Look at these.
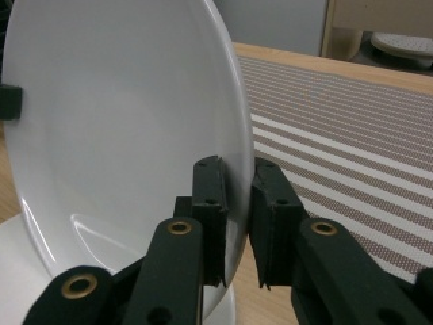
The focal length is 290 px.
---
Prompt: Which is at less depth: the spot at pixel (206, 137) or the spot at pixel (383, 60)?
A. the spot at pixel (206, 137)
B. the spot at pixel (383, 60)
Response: A

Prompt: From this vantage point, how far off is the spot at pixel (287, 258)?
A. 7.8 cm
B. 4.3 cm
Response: A

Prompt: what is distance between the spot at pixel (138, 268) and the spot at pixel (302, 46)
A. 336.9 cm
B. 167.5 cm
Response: B

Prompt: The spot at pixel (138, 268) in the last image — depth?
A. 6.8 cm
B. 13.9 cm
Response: A

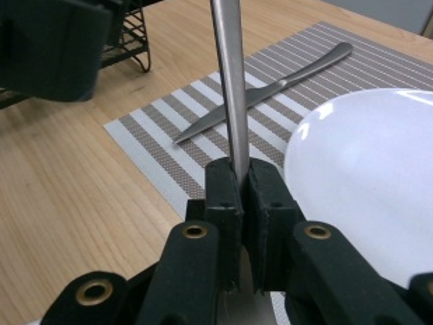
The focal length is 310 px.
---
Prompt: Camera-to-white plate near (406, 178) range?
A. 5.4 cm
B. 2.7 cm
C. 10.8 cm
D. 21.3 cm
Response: D

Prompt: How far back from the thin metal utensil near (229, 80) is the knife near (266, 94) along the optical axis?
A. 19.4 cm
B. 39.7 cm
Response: A

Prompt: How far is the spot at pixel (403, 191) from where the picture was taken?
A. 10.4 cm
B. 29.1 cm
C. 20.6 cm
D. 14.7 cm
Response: C

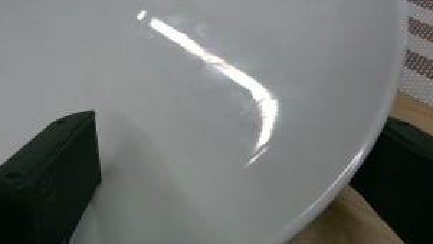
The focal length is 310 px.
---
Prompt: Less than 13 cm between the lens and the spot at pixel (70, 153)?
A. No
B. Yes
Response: B

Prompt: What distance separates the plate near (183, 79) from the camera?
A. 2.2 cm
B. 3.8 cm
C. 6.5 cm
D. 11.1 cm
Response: D

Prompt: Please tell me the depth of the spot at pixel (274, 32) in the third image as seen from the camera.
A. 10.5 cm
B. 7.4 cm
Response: A

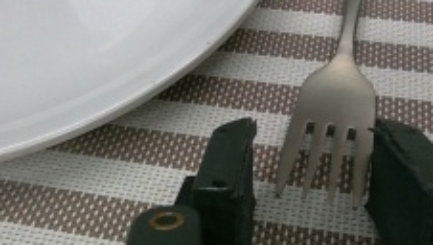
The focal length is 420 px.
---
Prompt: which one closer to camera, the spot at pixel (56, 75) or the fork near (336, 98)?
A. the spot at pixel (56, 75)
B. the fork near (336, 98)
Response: B

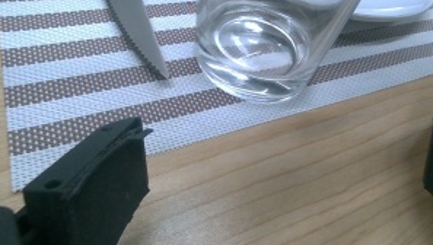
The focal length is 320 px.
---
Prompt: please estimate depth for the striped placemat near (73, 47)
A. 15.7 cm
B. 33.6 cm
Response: A

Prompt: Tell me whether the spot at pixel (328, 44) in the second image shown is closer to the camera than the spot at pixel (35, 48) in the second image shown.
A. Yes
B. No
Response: B

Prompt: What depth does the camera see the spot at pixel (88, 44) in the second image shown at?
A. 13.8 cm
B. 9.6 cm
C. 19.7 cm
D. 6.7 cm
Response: D

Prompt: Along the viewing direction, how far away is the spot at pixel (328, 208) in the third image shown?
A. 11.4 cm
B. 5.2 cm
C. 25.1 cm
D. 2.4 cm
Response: A

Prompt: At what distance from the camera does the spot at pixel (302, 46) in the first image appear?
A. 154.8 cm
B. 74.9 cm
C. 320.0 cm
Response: A

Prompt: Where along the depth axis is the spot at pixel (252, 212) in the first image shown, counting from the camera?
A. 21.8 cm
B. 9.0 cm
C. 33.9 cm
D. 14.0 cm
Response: B

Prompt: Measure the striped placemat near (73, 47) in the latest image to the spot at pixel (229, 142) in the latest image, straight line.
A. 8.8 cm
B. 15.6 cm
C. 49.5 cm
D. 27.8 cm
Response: A

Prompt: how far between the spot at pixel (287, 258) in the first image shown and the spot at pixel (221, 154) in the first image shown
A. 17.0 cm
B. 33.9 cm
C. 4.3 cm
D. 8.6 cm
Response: C

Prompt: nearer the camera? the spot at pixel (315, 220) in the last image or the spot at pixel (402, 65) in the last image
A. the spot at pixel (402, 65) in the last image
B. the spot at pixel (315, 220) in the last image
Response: B

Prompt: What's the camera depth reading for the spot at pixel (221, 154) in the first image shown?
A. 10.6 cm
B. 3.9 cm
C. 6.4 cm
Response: A

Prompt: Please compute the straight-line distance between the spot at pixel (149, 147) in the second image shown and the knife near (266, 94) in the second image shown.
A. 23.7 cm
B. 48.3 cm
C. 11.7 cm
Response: C

